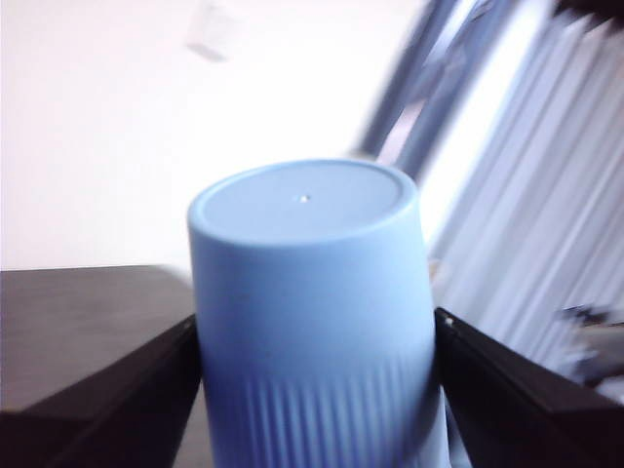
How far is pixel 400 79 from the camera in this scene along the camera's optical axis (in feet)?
3.895

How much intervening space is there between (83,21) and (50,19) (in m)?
0.042

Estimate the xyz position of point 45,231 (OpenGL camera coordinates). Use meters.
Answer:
(-0.432, 0.005, -0.703)

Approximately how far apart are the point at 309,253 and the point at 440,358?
2.25 inches

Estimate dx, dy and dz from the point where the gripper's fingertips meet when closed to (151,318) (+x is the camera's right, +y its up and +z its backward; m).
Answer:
(-0.306, -0.126, -0.679)

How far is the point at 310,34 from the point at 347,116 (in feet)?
0.767

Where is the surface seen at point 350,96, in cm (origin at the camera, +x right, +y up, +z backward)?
(7.4, 33.1, -105.7)

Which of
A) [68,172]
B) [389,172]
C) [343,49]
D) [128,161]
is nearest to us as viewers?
[389,172]

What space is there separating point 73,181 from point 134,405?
0.708m

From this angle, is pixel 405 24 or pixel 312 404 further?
pixel 405 24

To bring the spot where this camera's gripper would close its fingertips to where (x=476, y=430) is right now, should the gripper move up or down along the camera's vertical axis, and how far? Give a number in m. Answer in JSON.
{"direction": "down", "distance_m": 0.019}

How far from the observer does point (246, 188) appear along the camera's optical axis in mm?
111

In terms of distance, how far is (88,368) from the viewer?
0.619 meters

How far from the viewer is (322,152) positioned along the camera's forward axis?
3.524 ft

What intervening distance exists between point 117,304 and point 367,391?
806 millimetres

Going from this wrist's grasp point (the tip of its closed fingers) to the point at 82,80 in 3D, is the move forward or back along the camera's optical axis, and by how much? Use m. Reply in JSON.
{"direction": "forward", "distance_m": 0.502}

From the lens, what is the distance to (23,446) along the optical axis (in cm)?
6.1

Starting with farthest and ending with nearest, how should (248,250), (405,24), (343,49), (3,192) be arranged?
(405,24)
(343,49)
(3,192)
(248,250)

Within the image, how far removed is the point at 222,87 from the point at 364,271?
0.787m

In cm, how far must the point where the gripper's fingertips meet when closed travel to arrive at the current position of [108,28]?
66.4

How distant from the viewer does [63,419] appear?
0.239 feet

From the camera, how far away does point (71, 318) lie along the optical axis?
2.311ft

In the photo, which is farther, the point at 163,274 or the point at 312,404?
the point at 163,274

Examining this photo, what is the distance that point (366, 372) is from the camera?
9.5cm

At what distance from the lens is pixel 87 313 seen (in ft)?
2.407

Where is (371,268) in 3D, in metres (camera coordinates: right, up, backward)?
(0.011, -0.007, -0.092)

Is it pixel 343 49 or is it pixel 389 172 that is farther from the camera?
pixel 343 49
